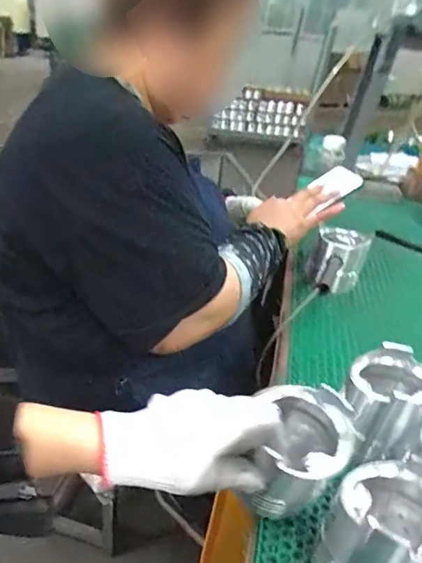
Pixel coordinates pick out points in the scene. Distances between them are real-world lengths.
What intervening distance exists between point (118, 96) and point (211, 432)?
0.559m

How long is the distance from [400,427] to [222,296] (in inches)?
9.89

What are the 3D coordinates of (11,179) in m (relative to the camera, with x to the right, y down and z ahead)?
(-0.282, -0.138, 0.642)

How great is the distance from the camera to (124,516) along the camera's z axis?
3.503 feet

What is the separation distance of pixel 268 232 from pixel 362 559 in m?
0.521

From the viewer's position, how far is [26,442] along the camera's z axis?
0.295 m

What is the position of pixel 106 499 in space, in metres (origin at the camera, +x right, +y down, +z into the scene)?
(-0.216, 0.451, 0.877)

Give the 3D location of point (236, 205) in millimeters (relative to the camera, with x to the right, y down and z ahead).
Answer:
(37, -139, 987)

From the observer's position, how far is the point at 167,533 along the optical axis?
44.12 inches

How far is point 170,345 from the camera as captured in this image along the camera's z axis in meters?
0.620

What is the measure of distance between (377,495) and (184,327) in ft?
1.004

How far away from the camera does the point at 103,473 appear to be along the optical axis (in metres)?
0.309

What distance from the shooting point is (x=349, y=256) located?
2.698 ft

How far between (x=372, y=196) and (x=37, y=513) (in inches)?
52.89

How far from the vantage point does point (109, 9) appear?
2.304ft

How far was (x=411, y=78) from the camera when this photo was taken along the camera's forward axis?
1756 millimetres

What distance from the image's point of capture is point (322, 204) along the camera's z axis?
84.1cm
